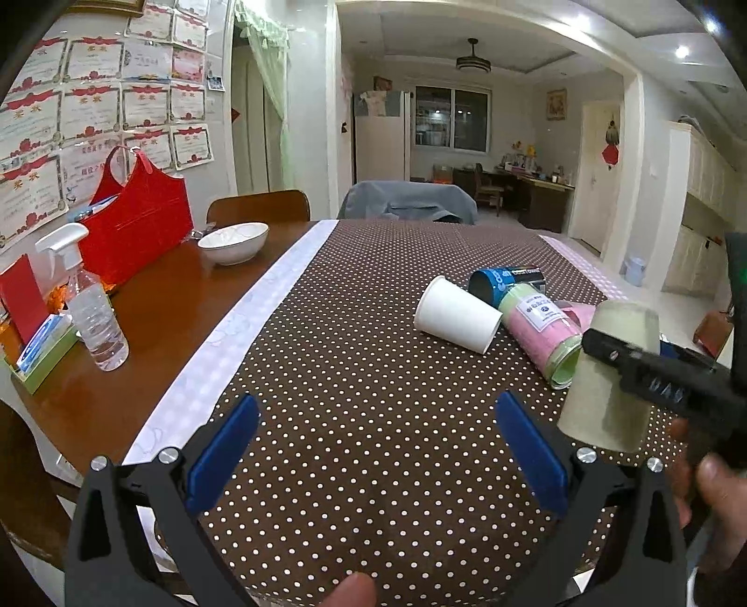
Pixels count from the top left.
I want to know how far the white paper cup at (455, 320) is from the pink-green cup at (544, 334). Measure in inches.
Approx. 3.9 in

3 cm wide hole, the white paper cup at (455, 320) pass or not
Nope

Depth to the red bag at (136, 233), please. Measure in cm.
Approx. 54.4 cm

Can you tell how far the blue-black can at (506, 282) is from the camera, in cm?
Approx. 35.4 cm

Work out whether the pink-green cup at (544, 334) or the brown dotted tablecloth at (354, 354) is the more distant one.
The brown dotted tablecloth

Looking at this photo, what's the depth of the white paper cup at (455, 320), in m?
Approx. 0.305 m

